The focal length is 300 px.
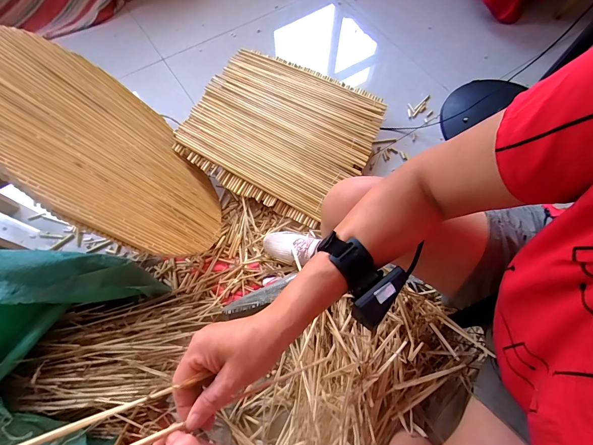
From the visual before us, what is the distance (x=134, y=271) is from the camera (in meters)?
0.715

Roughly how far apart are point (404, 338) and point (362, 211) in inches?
14.09

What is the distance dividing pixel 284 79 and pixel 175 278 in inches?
28.15

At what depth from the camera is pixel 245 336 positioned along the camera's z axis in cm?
27.2

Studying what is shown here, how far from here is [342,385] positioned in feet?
1.752

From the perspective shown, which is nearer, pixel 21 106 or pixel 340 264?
pixel 340 264

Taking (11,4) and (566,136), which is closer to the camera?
(566,136)

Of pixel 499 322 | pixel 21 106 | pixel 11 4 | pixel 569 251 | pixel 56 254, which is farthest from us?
pixel 11 4

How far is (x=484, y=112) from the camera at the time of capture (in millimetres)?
965

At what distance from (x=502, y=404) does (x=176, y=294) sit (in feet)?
2.277

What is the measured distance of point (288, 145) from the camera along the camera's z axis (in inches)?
36.24

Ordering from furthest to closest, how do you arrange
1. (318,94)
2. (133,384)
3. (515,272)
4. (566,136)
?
(318,94), (133,384), (515,272), (566,136)

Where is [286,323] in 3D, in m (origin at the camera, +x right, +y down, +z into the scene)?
(-0.010, 0.096, 0.282)

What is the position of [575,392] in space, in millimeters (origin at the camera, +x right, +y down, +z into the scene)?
(223, 136, 238)

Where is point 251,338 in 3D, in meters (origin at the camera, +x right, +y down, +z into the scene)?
(-0.041, 0.105, 0.271)

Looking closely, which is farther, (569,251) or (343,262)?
(343,262)

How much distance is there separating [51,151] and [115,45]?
955mm

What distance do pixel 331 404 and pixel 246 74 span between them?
3.172 feet

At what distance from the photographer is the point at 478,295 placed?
46.5cm

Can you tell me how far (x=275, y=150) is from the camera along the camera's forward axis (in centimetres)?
91.4

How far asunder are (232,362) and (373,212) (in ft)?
0.664

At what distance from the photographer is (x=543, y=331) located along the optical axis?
0.274m

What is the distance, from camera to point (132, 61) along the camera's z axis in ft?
3.912
